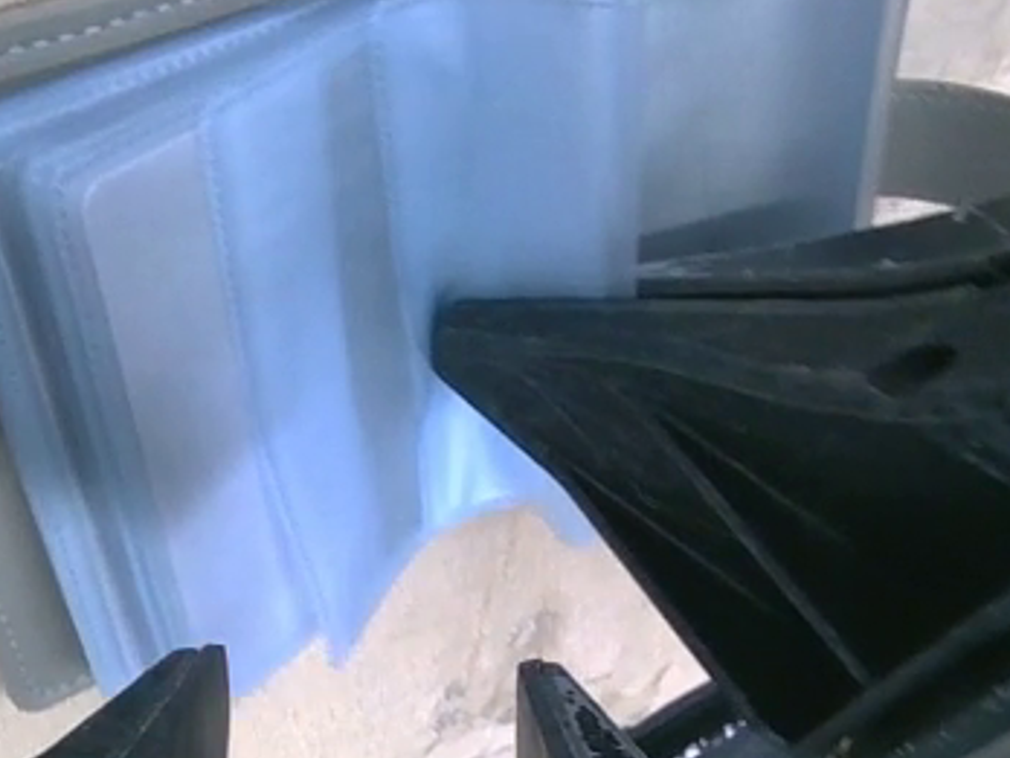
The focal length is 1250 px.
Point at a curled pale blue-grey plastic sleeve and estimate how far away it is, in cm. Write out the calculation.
Position in the image: (410, 143)
Opposite edges: (6, 429), (871, 141)
Apparent span = sqrt((871 - 6)**2 + (429 - 141)**2) = 912 px
True span ~ 13.0 cm
Depth = focal length * true span / apparent span = 1250 * 13.0 / 912 = 17.8 cm
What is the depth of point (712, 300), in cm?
16.1
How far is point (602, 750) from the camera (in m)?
0.110
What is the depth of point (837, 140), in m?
0.184
